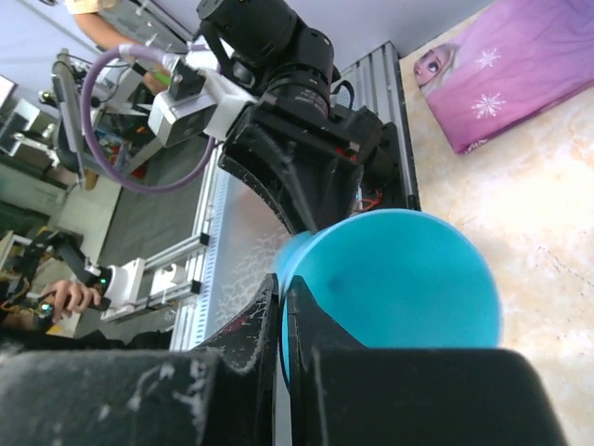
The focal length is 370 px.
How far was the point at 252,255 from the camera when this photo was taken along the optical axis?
73.0 cm

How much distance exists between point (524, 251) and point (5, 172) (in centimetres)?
464.7

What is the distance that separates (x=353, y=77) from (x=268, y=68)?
1.577 ft

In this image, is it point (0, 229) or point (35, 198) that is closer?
point (0, 229)

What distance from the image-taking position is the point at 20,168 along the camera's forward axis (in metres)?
3.777

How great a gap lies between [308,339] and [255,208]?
721 mm

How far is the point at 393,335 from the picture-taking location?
0.162m

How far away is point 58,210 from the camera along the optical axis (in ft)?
12.932

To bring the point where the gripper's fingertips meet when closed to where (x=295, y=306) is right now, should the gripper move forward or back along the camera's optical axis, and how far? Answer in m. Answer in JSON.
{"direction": "back", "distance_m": 0.047}

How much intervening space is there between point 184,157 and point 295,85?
3.278m

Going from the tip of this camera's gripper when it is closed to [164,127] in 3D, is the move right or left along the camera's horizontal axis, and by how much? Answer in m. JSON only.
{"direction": "left", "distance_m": 0.090}

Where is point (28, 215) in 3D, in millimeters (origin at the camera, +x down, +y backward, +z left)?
(-114, -3778, 2822)

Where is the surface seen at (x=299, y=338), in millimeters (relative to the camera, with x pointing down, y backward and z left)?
(25, -80, -1)

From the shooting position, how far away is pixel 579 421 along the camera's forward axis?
32.1cm

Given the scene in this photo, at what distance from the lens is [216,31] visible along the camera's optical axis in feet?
0.943

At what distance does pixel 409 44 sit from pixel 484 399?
0.805 metres

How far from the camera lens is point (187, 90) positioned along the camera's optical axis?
0.254 m

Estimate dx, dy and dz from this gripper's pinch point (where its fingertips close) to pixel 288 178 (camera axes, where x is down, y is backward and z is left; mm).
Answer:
(-55, -120, 3)

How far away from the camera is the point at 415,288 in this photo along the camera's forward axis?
0.160 metres

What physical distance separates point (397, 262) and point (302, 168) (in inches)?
5.17

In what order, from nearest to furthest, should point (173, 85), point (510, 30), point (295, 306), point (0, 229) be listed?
point (295, 306)
point (173, 85)
point (510, 30)
point (0, 229)

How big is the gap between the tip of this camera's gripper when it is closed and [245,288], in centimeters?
57.5

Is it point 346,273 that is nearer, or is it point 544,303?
point 346,273

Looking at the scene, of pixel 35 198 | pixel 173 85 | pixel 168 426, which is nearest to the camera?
pixel 168 426

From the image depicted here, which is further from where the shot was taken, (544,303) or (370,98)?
(370,98)

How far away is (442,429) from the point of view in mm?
30

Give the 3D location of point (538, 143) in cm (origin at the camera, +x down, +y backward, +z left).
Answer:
(-10.0, -43.7, -29.4)
